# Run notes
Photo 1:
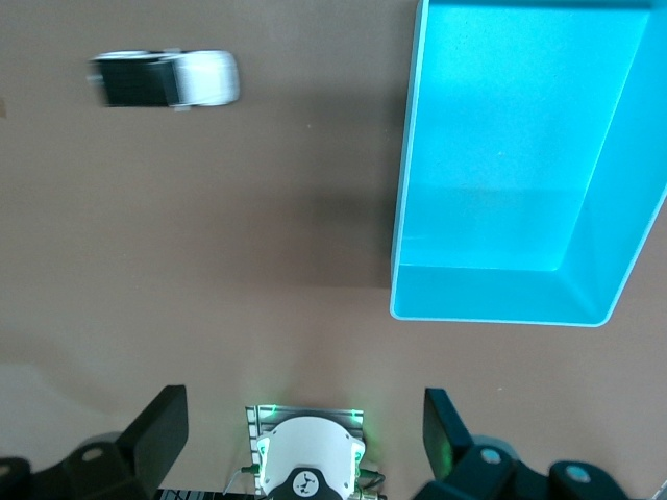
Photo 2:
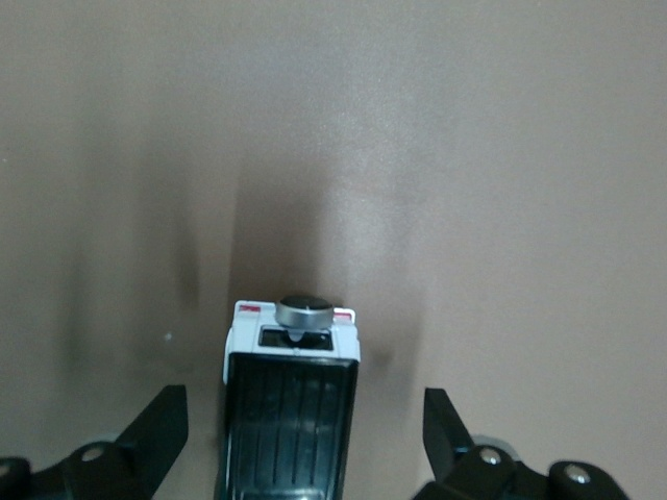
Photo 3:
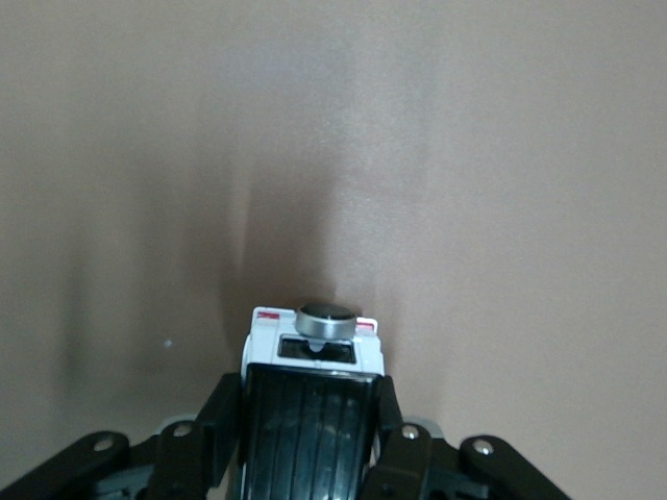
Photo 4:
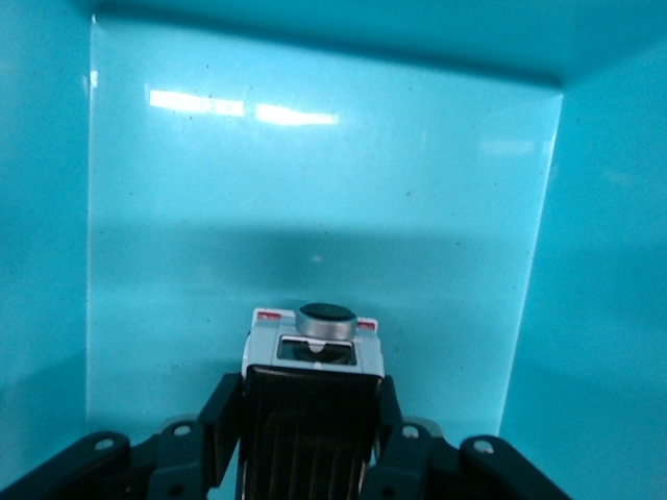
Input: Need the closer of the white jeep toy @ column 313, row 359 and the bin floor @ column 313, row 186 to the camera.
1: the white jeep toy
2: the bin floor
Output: 1
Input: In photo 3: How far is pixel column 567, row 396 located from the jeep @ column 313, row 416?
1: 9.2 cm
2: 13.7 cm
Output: 2
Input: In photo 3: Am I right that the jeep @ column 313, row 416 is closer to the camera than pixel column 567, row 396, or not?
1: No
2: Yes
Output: 2
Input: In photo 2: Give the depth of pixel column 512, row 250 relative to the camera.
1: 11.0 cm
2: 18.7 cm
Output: 2
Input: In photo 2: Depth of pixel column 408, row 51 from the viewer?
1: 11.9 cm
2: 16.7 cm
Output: 2
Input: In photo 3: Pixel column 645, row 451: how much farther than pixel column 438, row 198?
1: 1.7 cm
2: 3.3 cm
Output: 2
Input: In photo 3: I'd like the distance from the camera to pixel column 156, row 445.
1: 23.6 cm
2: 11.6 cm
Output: 2
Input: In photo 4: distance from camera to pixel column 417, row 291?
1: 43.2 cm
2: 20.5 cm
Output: 2
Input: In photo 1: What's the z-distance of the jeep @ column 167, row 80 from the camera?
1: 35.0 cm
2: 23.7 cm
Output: 1
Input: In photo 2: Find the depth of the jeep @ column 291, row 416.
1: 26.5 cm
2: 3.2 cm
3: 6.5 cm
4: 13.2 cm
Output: 4
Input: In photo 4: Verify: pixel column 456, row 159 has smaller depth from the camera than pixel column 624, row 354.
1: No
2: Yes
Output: 1
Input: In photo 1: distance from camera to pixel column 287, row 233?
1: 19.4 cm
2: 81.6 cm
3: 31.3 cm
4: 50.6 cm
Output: 4
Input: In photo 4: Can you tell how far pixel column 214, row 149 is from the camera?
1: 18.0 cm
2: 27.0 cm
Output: 1
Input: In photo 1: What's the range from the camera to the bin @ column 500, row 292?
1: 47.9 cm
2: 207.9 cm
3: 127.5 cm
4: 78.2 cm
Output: 1
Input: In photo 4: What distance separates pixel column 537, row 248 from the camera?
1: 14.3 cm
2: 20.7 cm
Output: 2
